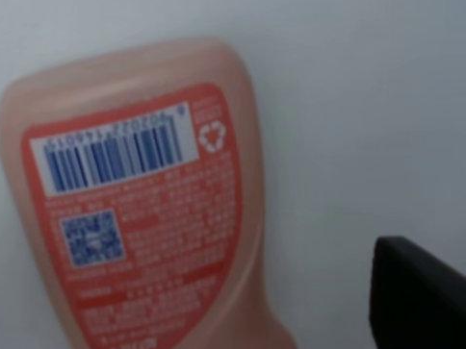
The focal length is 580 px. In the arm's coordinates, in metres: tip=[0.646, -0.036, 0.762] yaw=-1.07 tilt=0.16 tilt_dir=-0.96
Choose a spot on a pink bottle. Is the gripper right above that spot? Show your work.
Pink bottle: pixel (131, 147)
Where the gripper would land: (174, 259)
Gap right in the image: about -0.008 m
Gap up in the image: about 0.025 m
Image right, in the arm's axes = (cos(yaw), sin(yaw)) = (cos(-1.07), sin(-1.07)) = (0.480, -0.877)
Image up, in the arm's axes = (-sin(yaw), cos(yaw)) = (0.877, 0.480)
Move = gap right * image right + gap up * image up = -0.008 * (0.480, -0.877) + 0.025 * (0.877, 0.480) = (0.018, 0.019) m
New position = tip + move = (0.646, -0.036) + (0.018, 0.019) = (0.664, -0.017) m
Length of the move = sqrt(0.018^2 + 0.019^2) = 0.026 m
Lined up (within 0.02 m)? 0.026 >= 0.02, so no
